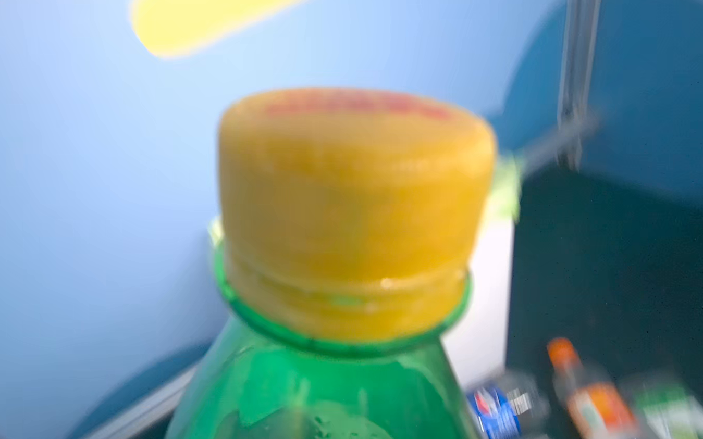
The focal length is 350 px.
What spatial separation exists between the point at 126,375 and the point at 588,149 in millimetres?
996

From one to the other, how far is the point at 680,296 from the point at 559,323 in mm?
169

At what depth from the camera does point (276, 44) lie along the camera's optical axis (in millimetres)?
442

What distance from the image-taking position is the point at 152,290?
0.489 metres

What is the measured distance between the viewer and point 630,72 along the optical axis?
69.3 centimetres

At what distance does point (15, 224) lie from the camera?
368 mm

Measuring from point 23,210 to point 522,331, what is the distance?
0.699m

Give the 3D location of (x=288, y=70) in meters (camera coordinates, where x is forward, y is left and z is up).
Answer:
(0.463, 0.085, 0.184)

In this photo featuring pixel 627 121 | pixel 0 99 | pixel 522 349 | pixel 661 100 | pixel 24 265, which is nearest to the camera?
pixel 0 99

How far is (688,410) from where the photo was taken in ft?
1.423

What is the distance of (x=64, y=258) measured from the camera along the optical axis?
0.410 meters

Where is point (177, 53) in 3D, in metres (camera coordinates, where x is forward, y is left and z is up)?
(0.387, 0.200, 0.177)

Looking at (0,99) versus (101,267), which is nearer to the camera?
(0,99)

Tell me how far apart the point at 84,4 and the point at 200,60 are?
0.117 m

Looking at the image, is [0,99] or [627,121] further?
[627,121]

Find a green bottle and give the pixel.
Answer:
[326,427]

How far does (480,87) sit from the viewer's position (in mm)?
654

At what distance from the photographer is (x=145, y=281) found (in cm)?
47.7
